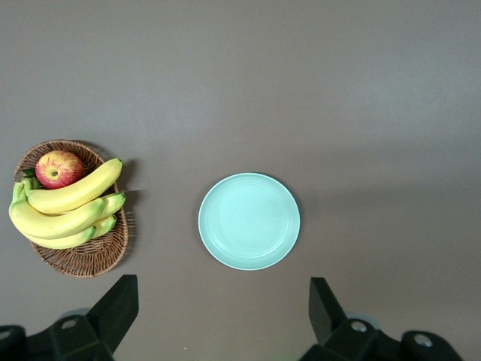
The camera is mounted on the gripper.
Would the plate located at (249,221) go between two walls 20 inches apart? (Y/N)

Y

Find the depth of the plate located at (249,221). Use inches. Answer in a sentence.

It's about 23.3 inches away.

